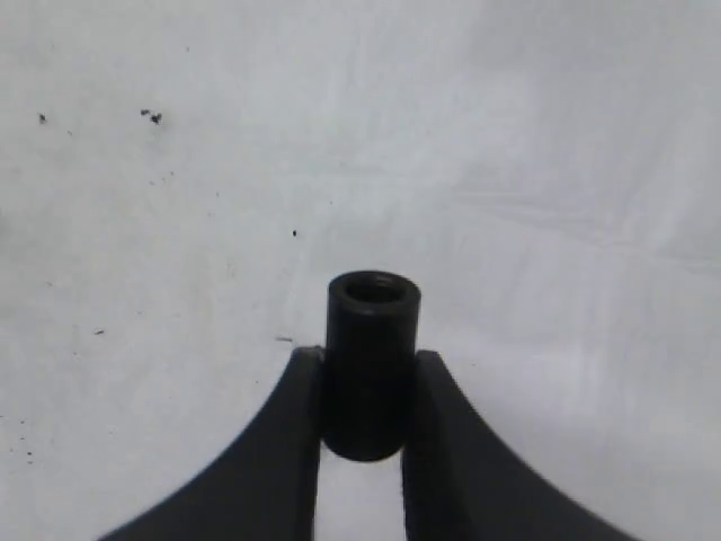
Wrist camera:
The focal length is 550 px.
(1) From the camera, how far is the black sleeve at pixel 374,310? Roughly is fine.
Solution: Roughly 4 in.
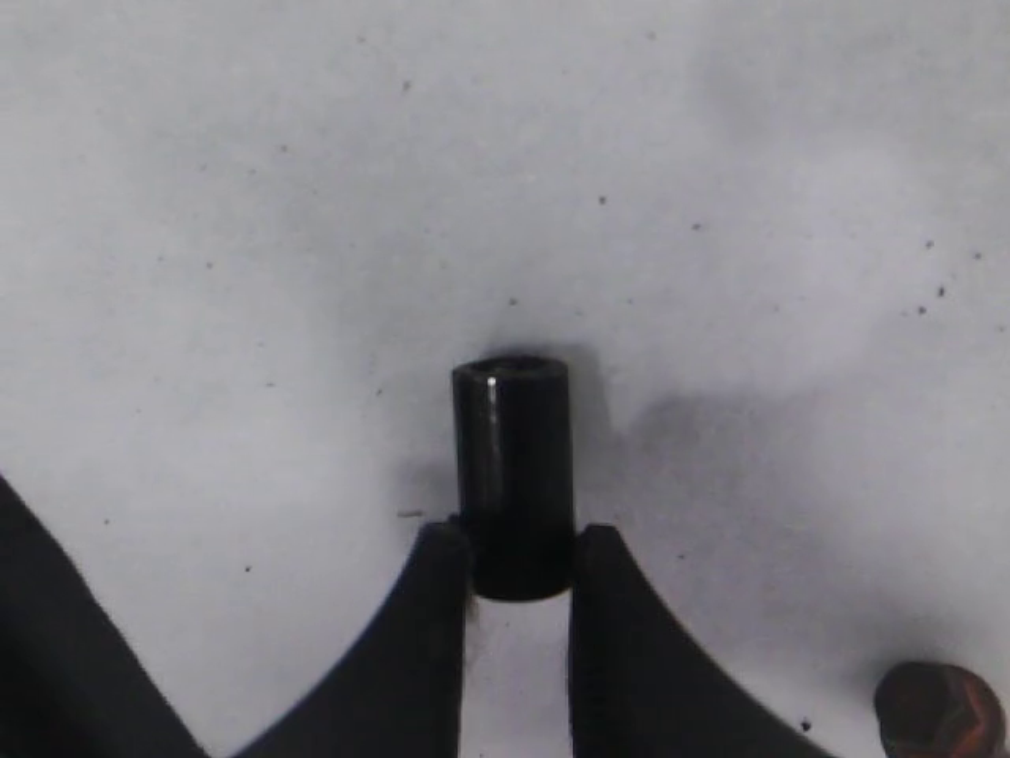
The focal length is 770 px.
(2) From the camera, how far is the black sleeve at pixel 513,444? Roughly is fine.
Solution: Roughly 4 in.
